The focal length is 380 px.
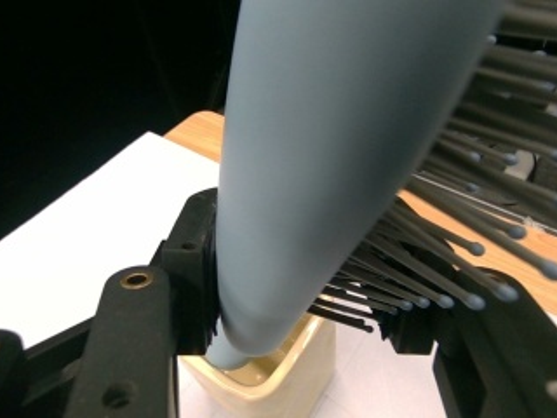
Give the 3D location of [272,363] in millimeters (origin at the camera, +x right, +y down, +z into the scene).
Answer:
(-5, 116, 284)

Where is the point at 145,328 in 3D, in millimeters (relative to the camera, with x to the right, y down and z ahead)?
(-21, 19, 59)

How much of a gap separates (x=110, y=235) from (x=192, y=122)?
9.24 inches

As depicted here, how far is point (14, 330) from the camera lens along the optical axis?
1.127 ft

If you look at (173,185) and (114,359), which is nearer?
(114,359)

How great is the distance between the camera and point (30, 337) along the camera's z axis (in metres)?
0.337

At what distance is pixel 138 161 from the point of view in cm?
49.5

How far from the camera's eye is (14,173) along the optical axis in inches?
33.27

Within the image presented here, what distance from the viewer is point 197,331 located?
0.078 meters

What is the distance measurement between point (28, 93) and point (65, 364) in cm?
95.9

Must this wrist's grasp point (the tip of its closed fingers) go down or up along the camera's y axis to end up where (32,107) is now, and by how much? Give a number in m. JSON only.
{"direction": "up", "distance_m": 0.239}

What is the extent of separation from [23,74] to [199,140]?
0.546 m

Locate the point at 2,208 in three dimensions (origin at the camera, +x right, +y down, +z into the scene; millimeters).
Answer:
(-643, -2, 846)

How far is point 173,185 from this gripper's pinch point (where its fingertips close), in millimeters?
368

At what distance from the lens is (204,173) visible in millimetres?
462

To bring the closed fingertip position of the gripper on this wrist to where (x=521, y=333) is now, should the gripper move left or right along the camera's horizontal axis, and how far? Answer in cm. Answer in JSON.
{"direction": "right", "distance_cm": 3.5}

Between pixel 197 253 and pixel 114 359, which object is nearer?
pixel 114 359

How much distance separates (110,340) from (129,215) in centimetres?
40.1

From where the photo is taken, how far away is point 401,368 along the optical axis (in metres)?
0.285

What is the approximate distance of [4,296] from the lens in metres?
0.371

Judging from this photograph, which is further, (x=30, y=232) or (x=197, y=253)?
(x=30, y=232)

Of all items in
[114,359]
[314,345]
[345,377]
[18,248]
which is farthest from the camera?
[18,248]

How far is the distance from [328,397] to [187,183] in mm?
284

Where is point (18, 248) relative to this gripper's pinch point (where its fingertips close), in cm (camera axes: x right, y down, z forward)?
(-30.0, 3.8, 30.2)

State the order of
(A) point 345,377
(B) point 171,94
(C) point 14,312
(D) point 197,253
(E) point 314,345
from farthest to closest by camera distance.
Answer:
(B) point 171,94, (C) point 14,312, (A) point 345,377, (E) point 314,345, (D) point 197,253

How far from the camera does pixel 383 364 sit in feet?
0.945

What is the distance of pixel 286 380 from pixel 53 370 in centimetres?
14.6
